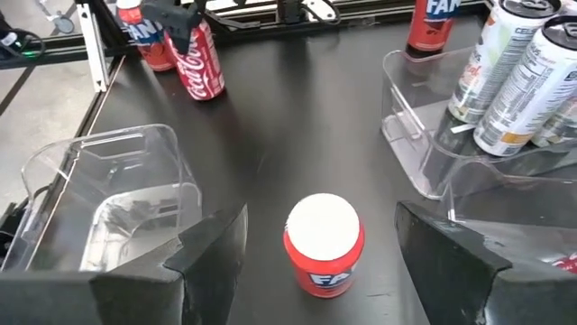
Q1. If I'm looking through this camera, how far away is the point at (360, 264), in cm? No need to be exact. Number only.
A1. 32

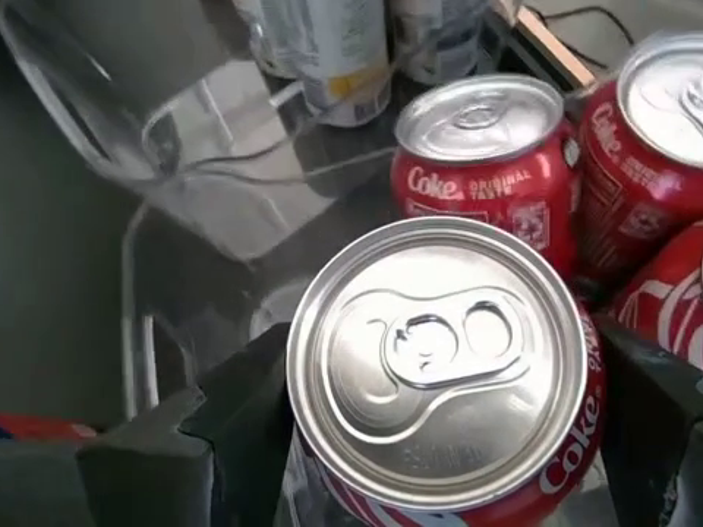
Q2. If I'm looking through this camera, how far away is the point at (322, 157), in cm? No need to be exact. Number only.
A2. 31

